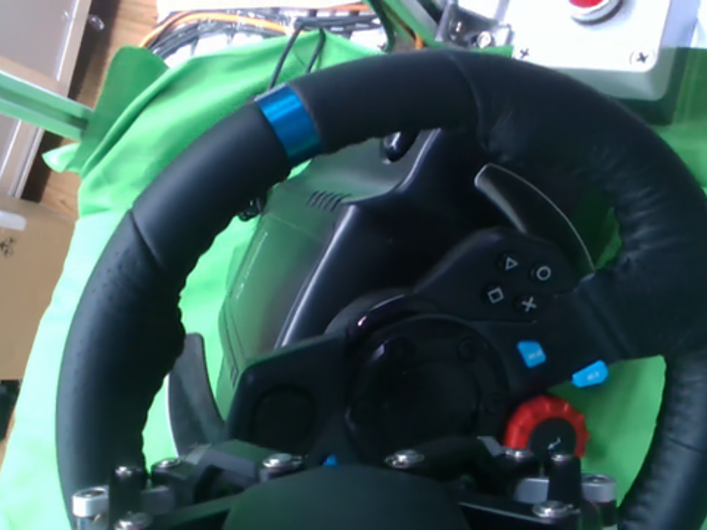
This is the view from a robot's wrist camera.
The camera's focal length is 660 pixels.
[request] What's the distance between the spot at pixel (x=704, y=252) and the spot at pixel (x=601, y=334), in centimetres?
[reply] Around 5.1 centimetres, point to point.
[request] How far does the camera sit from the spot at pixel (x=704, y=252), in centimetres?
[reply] It's roughly 26.3 centimetres from the lens.
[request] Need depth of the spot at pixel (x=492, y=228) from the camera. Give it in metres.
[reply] Estimated at 0.263 metres.
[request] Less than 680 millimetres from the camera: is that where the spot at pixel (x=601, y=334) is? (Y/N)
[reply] Y.
